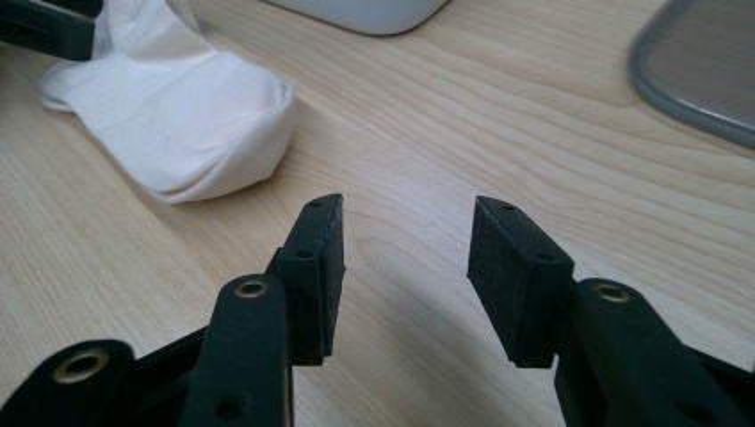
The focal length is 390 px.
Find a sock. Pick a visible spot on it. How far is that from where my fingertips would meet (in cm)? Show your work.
Where the fingertips would meet: pixel (407, 235), depth: about 11.2 cm
Sock: pixel (184, 111), depth: about 18.3 cm
Ahead = object depth - fingertip depth = 18.3 - 11.2 = 7.1 cm
Right of the fingertips: about -10.0 cm
Down from the fingertips: about -5.5 cm
Straight-line distance = sqrt(ahead^2 + right^2 + down^2) = sqrt(7.1^2 + (-10.0)^2 + (-5.5)^2) = 13.4 cm
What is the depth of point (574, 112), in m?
0.165
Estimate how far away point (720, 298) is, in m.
0.117
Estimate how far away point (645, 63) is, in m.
0.171
